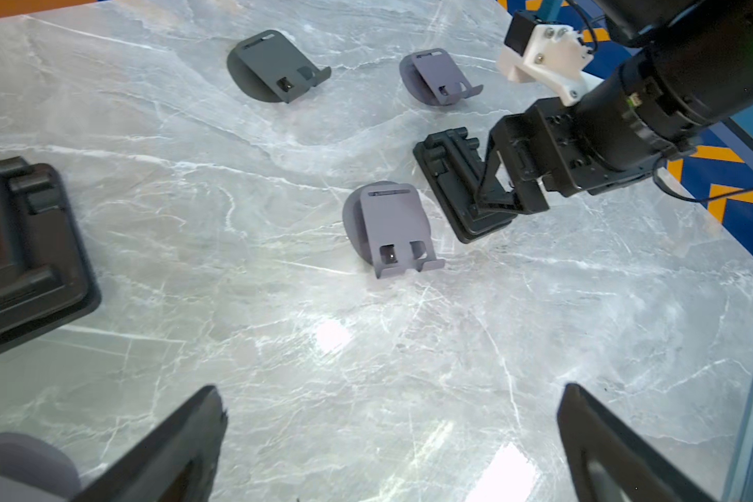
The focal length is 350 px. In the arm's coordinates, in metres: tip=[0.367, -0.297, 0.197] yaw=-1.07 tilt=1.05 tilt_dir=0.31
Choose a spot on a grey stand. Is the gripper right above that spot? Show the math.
Grey stand: pixel (385, 219)
Where the gripper would land: (313, 423)
Offset right in the image ≈ 0.042 m
Offset up in the image ≈ 0.143 m
Image right, in the arm's axes = (cos(yaw), sin(yaw)) = (cos(-1.07), sin(-1.07)) = (0.480, -0.877)
Image up, in the arm's axes = (-sin(yaw), cos(yaw)) = (0.877, 0.480)
Move = offset right × image right + offset up × image up = 0.042 × (0.480, -0.877) + 0.143 × (0.877, 0.480) = (0.146, 0.032) m
Goal = tip + move = (0.367, -0.297) + (0.146, 0.032) = (0.513, -0.265) m
Distance to move = √(0.146² + 0.032²) = 0.149 m
Lined up (within 0.02 m)? 0.149 ≥ 0.02, so no
